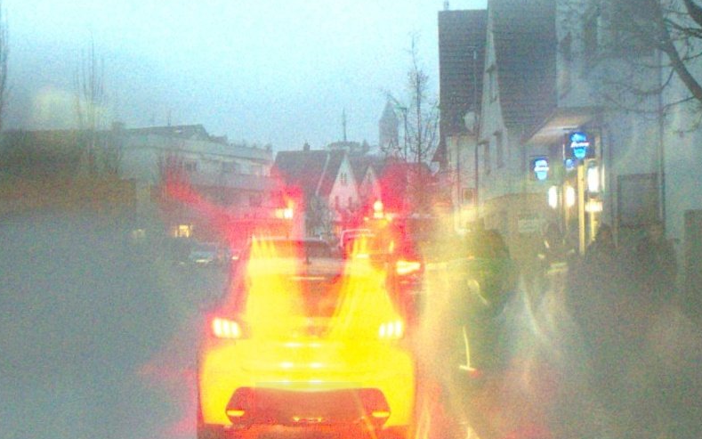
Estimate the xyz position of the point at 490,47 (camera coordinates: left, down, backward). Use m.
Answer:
(-5.15, -6.06, -53.33)

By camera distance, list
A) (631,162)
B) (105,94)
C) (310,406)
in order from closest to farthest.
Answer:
(310,406) → (631,162) → (105,94)

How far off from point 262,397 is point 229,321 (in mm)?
606

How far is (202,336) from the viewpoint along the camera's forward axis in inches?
406

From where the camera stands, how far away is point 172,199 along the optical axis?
76367mm

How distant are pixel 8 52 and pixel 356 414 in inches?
809

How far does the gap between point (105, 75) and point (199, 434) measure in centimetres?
3398

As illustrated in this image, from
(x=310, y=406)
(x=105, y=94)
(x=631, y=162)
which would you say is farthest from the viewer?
(x=105, y=94)

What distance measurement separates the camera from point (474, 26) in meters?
64.7

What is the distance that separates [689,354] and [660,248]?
1.41m

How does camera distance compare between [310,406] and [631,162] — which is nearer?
[310,406]

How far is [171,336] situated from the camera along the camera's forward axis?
10317 mm

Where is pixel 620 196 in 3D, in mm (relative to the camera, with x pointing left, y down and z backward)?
(-5227, -423, -27941)

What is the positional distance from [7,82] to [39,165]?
138ft

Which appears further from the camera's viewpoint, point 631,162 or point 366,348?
point 631,162

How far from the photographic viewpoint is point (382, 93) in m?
35.7

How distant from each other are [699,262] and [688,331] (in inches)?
41.2

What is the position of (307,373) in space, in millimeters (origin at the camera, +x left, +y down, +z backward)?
(317, 1070, -10459)

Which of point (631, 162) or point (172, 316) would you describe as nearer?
point (172, 316)

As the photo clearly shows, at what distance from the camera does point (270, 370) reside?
10455mm

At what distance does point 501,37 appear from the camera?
167ft

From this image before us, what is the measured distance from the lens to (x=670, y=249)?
18881mm

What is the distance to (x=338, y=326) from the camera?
34.6 feet
